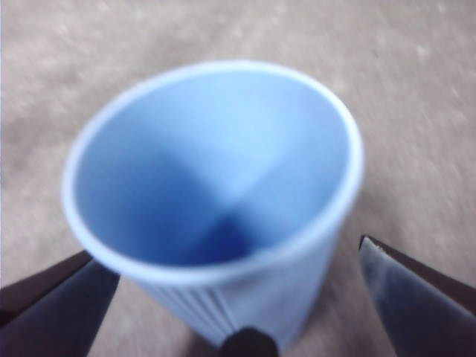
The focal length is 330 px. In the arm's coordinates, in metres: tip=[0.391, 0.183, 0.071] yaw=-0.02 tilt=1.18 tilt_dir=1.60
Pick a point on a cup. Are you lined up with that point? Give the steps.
Cup: at (212, 182)
Spot straight below the gripper: (253, 304)
Offset right in the image ≈ -0.012 m
Offset up in the image ≈ 0.023 m
Image right, in the arm's axes = (cos(yaw), sin(yaw)) = (cos(-0.02), sin(-0.02)) = (1.000, -0.020)
Image up, in the arm's axes = (-sin(yaw), cos(yaw)) = (0.020, 1.000)
Move = offset right · image right + offset up · image up = -0.012 · (1.000, -0.020) + 0.023 · (0.020, 1.000) = (-0.012, 0.023) m
Target = tip + move = (0.391, 0.183) + (-0.012, 0.023) = (0.379, 0.206) m
Length of the move = √((-0.012)² + 0.023²) = 0.026 m
Lined up (within 0.02 m)? 0.026 ≥ 0.02, so no
